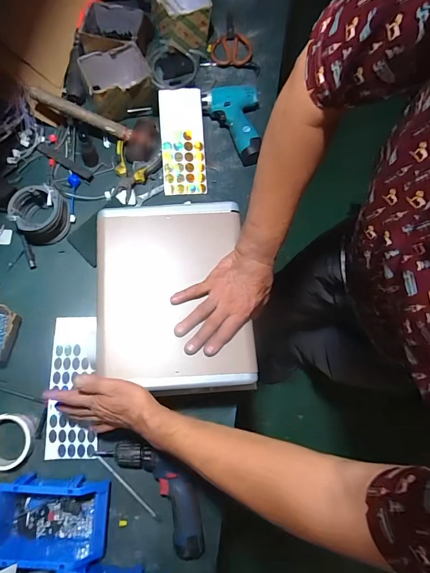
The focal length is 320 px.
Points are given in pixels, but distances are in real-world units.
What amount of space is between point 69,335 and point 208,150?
53.3 centimetres

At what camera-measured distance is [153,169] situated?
2.401 feet

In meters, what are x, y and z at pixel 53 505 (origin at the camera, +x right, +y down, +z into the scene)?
(-0.300, 0.399, 0.541)

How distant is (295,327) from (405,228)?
3.217 feet

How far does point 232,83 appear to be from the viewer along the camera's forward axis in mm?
840

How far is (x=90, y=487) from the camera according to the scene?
0.510m

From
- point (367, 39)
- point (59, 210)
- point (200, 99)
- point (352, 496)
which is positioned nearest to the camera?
point (367, 39)

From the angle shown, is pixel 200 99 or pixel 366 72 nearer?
pixel 366 72

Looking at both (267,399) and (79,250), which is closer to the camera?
(79,250)

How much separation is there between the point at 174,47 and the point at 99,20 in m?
0.193

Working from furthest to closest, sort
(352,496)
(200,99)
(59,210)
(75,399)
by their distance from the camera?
(200,99), (59,210), (75,399), (352,496)

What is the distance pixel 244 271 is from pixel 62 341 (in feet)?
1.269

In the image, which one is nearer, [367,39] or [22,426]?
[367,39]

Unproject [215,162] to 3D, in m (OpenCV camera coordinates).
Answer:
(-0.017, -0.295, 0.777)

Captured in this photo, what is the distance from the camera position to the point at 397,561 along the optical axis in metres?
0.271

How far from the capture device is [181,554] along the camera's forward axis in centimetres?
54.1

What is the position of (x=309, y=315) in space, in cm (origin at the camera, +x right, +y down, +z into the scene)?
(25.9, 8.7, 103.0)

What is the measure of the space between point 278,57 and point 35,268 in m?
0.831

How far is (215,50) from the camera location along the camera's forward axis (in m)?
0.865

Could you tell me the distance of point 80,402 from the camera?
0.466 metres

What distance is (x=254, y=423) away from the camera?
1298mm

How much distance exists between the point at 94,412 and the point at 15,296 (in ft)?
1.054

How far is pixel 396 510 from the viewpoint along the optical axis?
0.268 metres
